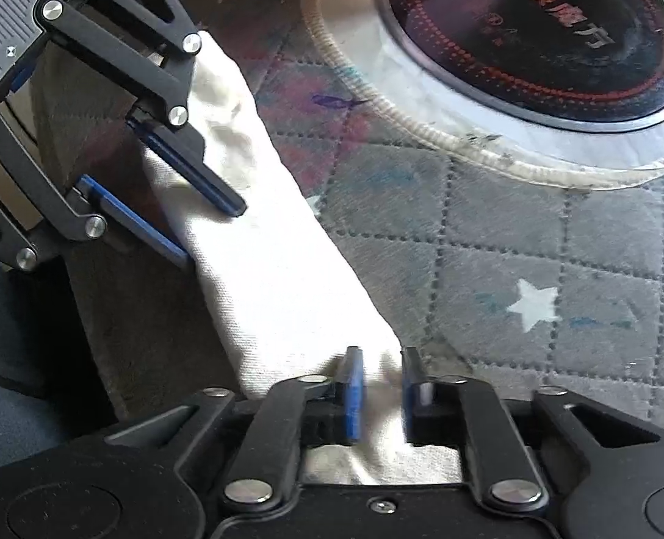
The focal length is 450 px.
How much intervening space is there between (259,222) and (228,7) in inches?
8.03

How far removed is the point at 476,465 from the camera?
0.06 m

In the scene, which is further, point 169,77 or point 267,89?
point 267,89

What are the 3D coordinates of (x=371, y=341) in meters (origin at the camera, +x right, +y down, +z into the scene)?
(0.014, 0.025, 0.157)

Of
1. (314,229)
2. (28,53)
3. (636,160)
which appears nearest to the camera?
(28,53)

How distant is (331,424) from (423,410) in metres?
0.02

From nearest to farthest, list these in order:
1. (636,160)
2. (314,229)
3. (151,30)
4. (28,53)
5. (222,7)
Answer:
(28,53) → (151,30) → (314,229) → (636,160) → (222,7)

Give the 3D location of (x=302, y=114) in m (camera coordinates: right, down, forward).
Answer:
(-0.017, -0.083, 0.236)

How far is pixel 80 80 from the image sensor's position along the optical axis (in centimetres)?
27.6

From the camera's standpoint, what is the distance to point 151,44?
141mm

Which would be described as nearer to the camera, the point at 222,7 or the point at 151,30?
the point at 151,30

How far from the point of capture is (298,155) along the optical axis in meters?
0.23

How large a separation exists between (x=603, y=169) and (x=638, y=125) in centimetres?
4.8

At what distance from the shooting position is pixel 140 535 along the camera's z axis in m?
0.05

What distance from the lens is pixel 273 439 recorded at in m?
0.08

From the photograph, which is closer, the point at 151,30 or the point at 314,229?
the point at 151,30

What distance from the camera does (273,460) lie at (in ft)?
0.22

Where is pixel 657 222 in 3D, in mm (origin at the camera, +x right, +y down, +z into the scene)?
(166, -22, 188)

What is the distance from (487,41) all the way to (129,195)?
0.23 metres

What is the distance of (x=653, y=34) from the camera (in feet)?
0.76

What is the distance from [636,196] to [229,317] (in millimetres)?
204

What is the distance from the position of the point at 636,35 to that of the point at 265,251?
0.29 meters

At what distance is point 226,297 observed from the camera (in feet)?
0.52
